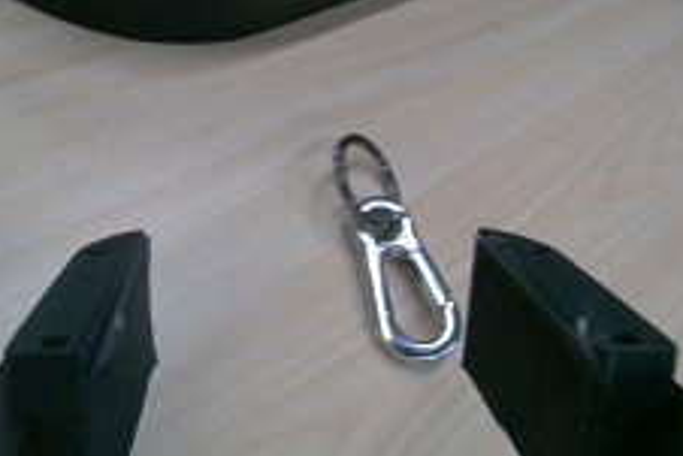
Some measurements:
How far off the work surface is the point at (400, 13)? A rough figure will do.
0 mm
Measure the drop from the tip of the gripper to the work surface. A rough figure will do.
50 mm
